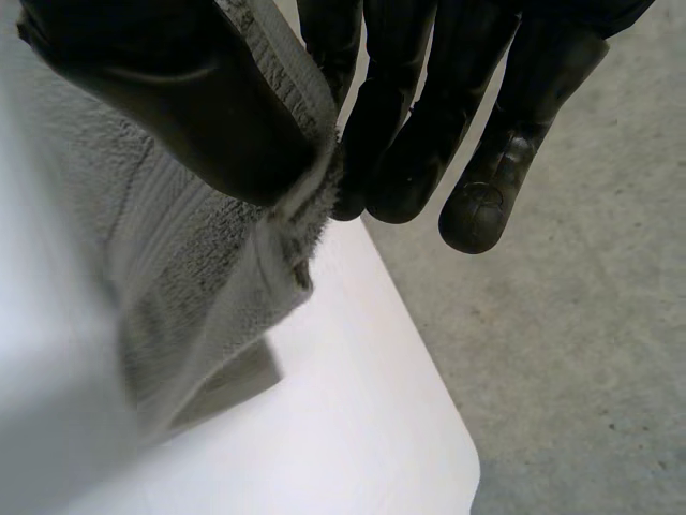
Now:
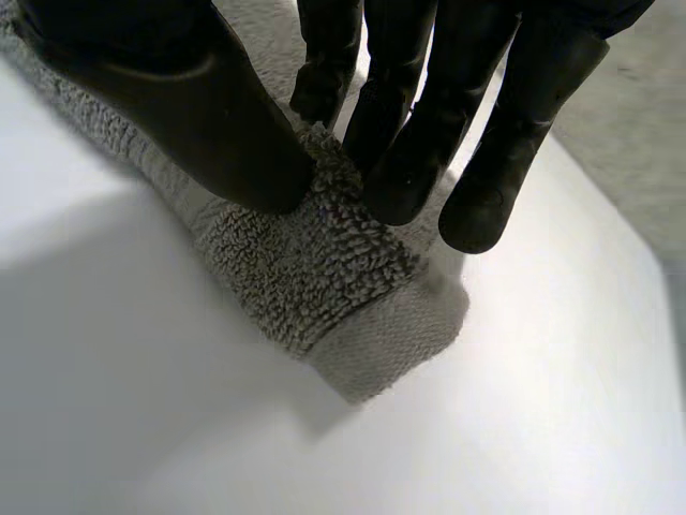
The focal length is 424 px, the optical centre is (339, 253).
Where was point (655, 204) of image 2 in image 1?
[486, 418]
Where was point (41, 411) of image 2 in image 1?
out of view
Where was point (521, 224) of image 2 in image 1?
[337, 447]
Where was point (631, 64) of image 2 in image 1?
[482, 310]
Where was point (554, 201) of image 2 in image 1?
[386, 417]
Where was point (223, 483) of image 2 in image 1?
out of view
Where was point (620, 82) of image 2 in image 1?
[473, 319]
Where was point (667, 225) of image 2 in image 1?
[492, 437]
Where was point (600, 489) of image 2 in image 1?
out of view
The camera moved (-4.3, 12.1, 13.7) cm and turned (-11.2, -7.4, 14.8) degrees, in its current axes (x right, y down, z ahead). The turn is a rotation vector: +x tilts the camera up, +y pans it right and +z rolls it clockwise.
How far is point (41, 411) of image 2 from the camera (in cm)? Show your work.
In image 1: out of view, so can't triangulate
Depth by eye ≈ 10.3 cm
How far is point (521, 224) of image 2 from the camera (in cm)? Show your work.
In image 1: (337, 447)
Lens distortion: small
Without the rotation = (337, 447) rotated by (11.2, 7.4, -14.8) degrees = (427, 344)
Parallax in y = 344 − 224 = 120 px
Pixels from centre = 344 − 253 = 91 px
Depth = (focal length × move down − pixels from centre × move ahead) ÷ parallax = (424 × 12.1 − 91 × 13.7) ÷ 120 = (5130.4 − 1246.7) ÷ 120 = 3883.7 ÷ 120 = 32.4 cm
